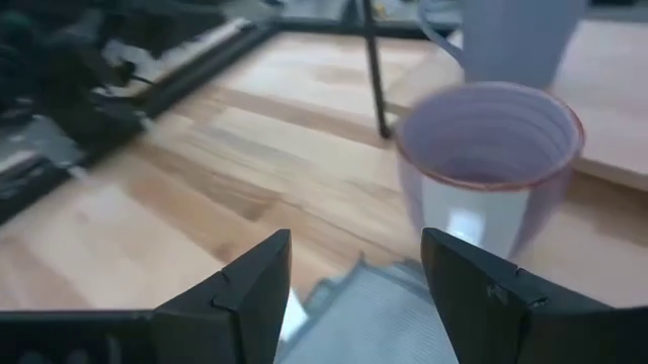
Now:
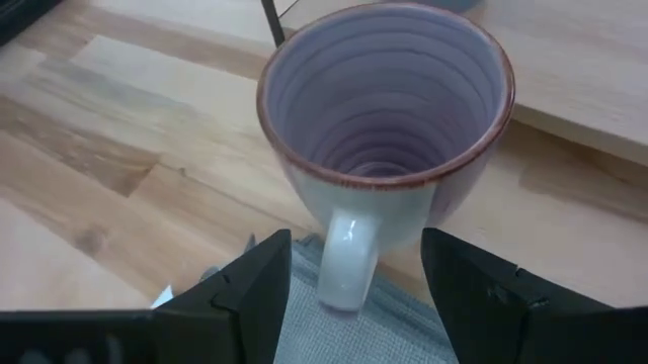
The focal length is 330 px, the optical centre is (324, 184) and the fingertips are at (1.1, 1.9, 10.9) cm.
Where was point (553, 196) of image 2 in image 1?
[632, 242]
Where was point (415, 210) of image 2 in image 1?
[512, 213]
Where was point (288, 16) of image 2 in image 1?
[391, 94]
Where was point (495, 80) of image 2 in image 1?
[566, 127]
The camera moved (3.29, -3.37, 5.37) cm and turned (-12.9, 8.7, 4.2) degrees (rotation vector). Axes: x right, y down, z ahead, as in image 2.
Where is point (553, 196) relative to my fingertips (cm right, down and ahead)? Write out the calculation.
Same point in image 1: (632, 242)
Lens distortion: small
With the camera's turn undone = (632, 242) rotated by (12.9, -8.7, -4.2) degrees = (548, 146)
Parallax in y = 146 - 196 = -50 px
Pixels from centre = 146 - 184 = -38 px
Depth = (focal length · move down - pixels from centre · move ahead) / parallax = (330 · (-3.37) - (-38) · 5.37) / (-50) = (-1112.1 - (-204.06)) / (-50) = -908.04 / (-50) = 18.2 cm
Right of the camera = (x - centre x) · depth / focal length = (553 - 324) · 18.2 / 330 = 12.6 cm
Down from the camera = (y - centre y) · depth / focal length = (196 - 184) · 18.2 / 330 = 0.7 cm
Offset = (right, down, depth) - fingertips = (12.6, 0.7, 18.2) - (1.1, 1.9, 10.9) = (11.5, -1.2, 7.3) cm
Between the fingers? no
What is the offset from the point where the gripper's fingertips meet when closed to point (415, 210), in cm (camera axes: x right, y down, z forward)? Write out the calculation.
Same point in image 1: (512, 213)
Lens distortion: small
With the camera's turn undone = (512, 213) rotated by (12.9, -8.7, -4.2) degrees = (451, 128)
Parallax in y = 128 - 210 = -82 px
Pixels from centre = 128 - 184 = -56 px
Depth = (focal length · move down - pixels from centre · move ahead) / parallax = (330 · (-3.37) - (-56) · 5.37) / (-82) = (-1112.1 - (-300.72)) / (-82) = -811.38 / (-82) = 9.9 cm
Right of the camera = (x - centre x) · depth / focal length = (415 - 324) · 9.9 / 330 = 2.7 cm
Down from the camera = (y - centre y) · depth / focal length = (210 - 184) · 9.9 / 330 = 0.8 cm
Offset = (right, down, depth) - fingertips = (2.7, 0.8, 9.9) - (1.1, 1.9, 10.9) = (1.6, -1.1, -1.0) cm
Between the fingers? maybe
